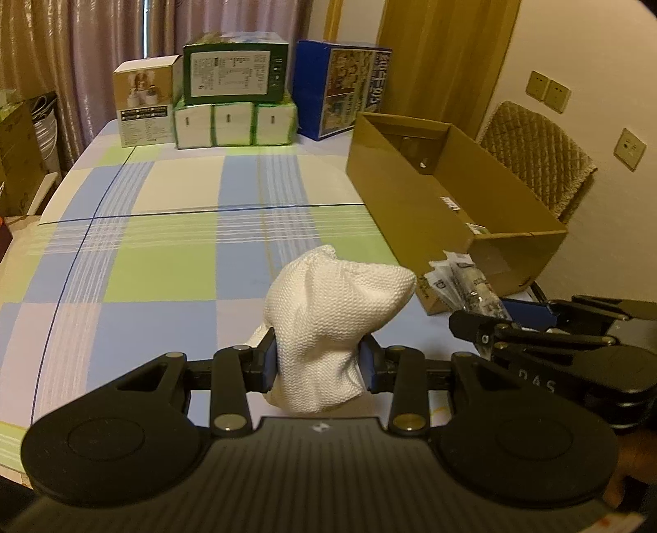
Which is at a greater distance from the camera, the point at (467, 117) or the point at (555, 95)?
point at (467, 117)
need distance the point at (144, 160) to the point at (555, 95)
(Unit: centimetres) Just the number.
111.7
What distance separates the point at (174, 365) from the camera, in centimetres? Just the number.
8.2
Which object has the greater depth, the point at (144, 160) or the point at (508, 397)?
point at (144, 160)
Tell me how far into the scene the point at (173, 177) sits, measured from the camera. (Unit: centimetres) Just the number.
49.2
